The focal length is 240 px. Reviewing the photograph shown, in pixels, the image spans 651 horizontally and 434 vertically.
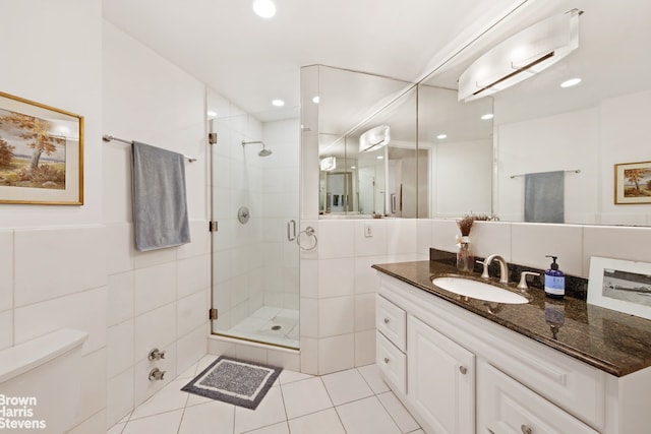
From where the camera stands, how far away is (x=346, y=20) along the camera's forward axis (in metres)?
1.44

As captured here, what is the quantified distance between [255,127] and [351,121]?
1.08 metres

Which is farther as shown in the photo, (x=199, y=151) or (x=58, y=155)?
(x=199, y=151)

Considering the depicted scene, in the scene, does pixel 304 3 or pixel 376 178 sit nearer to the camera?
pixel 304 3

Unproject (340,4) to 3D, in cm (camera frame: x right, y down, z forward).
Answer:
(8, -115, 133)

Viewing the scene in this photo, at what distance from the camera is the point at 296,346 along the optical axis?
202 centimetres

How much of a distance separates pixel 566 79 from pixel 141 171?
7.88ft

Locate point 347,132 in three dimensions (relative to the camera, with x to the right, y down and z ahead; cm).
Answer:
(18, -71, 206)

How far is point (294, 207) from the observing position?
234 centimetres

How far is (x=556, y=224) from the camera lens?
1.23 meters

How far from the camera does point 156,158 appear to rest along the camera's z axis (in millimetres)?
1659

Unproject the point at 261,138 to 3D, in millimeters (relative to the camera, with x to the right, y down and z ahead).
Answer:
(-664, -818, 2551)

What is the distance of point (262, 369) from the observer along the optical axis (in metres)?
1.95

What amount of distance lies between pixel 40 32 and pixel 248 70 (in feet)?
3.79

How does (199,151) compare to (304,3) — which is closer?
(304,3)

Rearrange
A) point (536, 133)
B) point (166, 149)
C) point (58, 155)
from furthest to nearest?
point (166, 149) > point (536, 133) > point (58, 155)

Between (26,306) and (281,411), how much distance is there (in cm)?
140

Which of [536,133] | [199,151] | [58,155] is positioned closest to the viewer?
[58,155]

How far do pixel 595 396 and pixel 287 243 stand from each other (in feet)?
6.96

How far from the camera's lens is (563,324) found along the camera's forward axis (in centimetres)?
84

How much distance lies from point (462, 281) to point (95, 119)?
2.23 m

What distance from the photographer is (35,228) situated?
1.01 meters

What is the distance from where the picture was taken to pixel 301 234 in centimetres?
193
